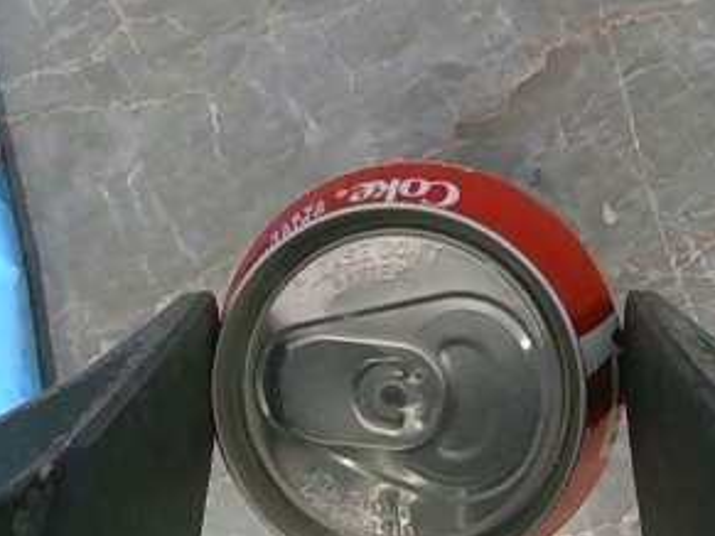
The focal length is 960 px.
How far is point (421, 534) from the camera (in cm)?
13.4
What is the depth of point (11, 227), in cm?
26.5
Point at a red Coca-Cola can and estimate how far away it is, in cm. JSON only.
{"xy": [418, 411], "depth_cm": 13.3}
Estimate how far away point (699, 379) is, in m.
0.11
